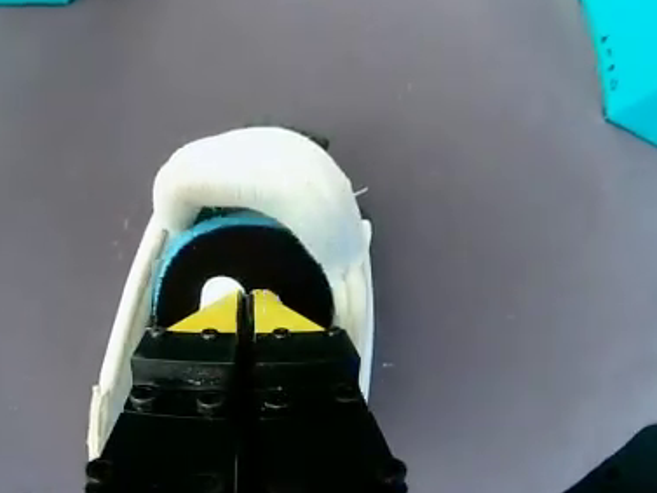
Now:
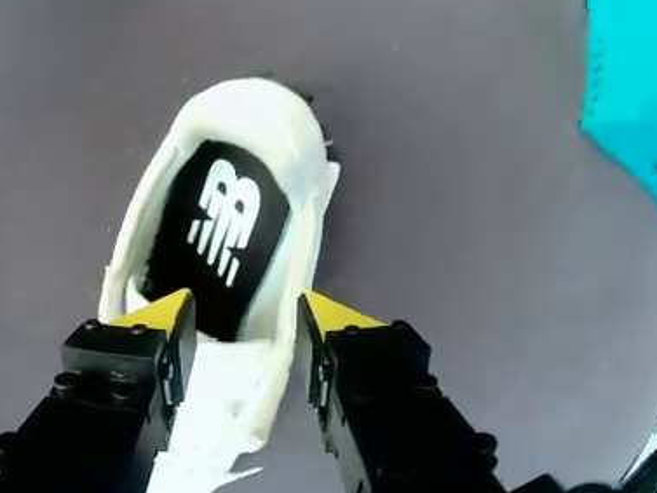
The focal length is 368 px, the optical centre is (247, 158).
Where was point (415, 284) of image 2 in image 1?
[470, 327]
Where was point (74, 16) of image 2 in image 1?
[52, 95]
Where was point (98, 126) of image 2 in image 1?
[88, 209]
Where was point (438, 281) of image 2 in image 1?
[494, 317]
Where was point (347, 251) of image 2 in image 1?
[389, 308]
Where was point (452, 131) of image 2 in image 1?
[476, 150]
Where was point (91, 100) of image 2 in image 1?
[78, 182]
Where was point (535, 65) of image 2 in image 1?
[541, 61]
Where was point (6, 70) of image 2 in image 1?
out of view
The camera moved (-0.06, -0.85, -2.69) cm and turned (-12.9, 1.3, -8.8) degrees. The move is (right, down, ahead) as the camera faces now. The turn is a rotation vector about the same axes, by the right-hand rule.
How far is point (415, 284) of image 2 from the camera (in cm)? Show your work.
In image 1: (470, 327)
Lens distortion: too large to triangulate
Depth by eye ≈ 21.1 cm
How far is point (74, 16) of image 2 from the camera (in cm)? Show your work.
In image 1: (52, 95)
Lens distortion: too large to triangulate
Depth by eye ≈ 22.7 cm
